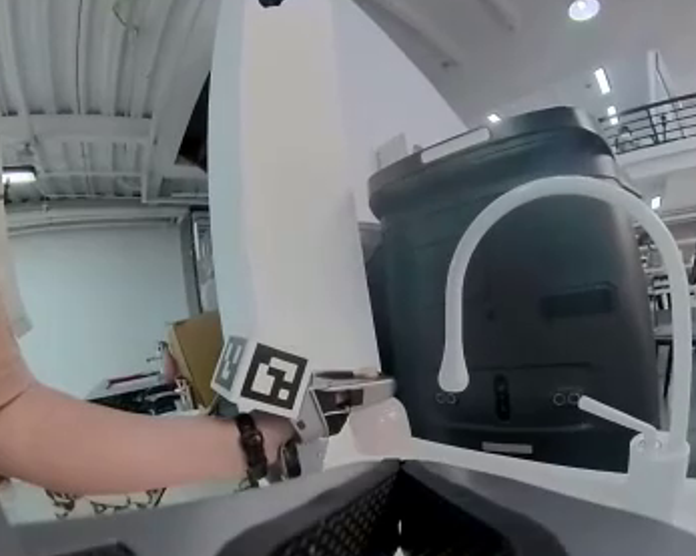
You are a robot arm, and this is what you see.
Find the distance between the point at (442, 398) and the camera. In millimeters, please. 563
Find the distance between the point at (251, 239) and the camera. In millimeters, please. 487
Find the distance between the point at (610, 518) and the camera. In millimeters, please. 42
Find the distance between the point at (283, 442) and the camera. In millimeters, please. 288
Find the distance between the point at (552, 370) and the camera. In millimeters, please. 423
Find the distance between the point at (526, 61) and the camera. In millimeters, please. 3679
